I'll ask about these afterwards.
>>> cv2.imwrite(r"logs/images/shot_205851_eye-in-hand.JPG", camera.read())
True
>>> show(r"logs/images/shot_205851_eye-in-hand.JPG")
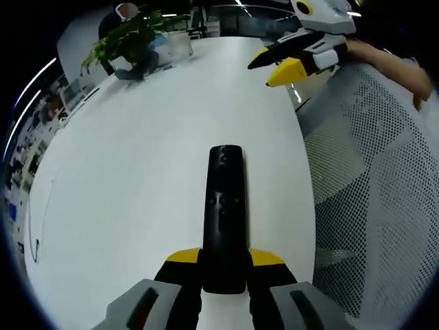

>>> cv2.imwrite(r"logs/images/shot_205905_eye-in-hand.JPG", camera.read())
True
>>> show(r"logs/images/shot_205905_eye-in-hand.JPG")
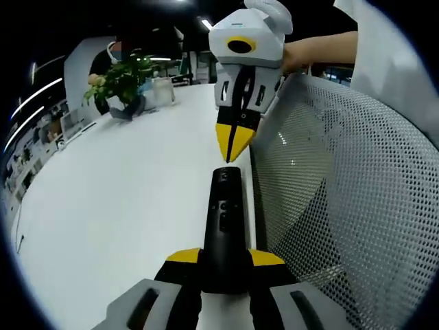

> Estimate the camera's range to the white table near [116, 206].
16.2 cm
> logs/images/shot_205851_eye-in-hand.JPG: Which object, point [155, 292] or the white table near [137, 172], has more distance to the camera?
The white table near [137, 172]
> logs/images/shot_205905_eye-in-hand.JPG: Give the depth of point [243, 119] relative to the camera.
16.0 cm
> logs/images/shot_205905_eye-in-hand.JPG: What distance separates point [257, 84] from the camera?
14.2 cm
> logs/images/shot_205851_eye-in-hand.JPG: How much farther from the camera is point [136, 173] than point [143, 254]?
4.9 cm
